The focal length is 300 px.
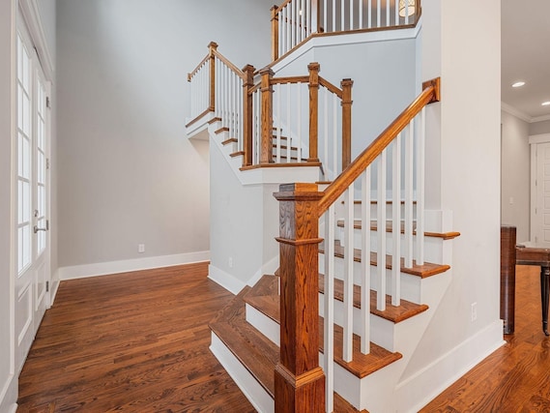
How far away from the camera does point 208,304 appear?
117 inches

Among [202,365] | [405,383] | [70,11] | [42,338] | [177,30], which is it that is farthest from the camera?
[177,30]

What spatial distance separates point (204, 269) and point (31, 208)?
2442 mm

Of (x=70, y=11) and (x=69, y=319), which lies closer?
(x=69, y=319)

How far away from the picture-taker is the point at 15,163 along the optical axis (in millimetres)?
1576

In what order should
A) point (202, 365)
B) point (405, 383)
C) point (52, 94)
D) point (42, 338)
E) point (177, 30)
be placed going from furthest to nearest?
point (177, 30) → point (52, 94) → point (42, 338) → point (202, 365) → point (405, 383)

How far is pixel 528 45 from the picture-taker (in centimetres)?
330

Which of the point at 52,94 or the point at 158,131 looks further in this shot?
the point at 158,131

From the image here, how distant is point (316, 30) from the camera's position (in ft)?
12.3

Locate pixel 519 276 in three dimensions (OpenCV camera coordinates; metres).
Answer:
(3.20, 0.91, 3.76)

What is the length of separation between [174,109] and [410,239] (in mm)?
4219

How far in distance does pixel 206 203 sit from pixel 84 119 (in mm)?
2016

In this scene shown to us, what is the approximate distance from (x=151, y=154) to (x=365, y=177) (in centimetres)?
396

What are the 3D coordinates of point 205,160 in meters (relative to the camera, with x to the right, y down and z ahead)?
(-1.15, -0.77, 4.94)

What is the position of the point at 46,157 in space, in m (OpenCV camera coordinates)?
(-2.21, -0.48, 2.94)

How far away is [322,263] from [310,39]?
2.96 m

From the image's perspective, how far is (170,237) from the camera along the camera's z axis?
464 centimetres

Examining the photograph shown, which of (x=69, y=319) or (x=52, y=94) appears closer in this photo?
(x=69, y=319)

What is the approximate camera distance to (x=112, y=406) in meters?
1.54

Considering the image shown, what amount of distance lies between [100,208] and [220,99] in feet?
7.29

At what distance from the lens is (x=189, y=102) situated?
4.75 metres

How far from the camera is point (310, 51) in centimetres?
376

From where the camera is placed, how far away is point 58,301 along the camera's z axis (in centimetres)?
309
